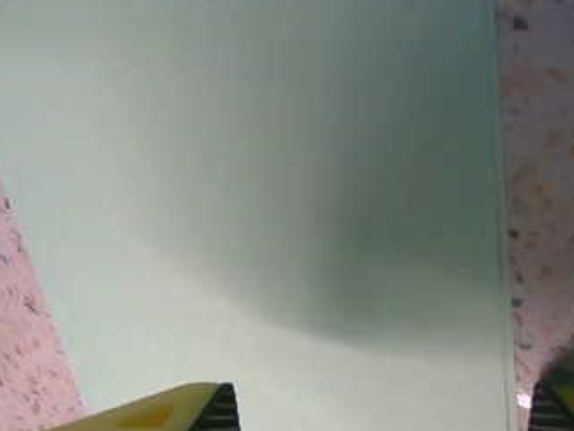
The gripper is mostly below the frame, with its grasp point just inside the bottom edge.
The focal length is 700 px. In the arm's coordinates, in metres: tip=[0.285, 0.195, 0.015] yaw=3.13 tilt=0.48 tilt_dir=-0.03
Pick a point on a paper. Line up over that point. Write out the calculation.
Paper: pixel (231, 47)
Where the gripper would land: (413, 374)
Gap right in the image ≈ -0.027 m
Gap up in the image ≈ 0.046 m
Image right, in the arm's axes = (cos(yaw), sin(yaw)) = (cos(3.13), sin(3.13)) = (-1.000, 0.012)
Image up, in the arm's axes = (-sin(yaw), cos(yaw)) = (-0.012, -1.000)
Move = gap right * image right + gap up * image up = -0.027 * (-1.000, 0.012) + 0.046 * (-0.012, -1.000) = (0.026, -0.046) m
New position = tip + move = (0.285, 0.195) + (0.026, -0.046) = (0.311, 0.149) m
Length of the move = sqrt(0.026^2 + (-0.046)^2) = 0.053 m
Already lined up (within 0.02 m)? 0.053 >= 0.02, so no
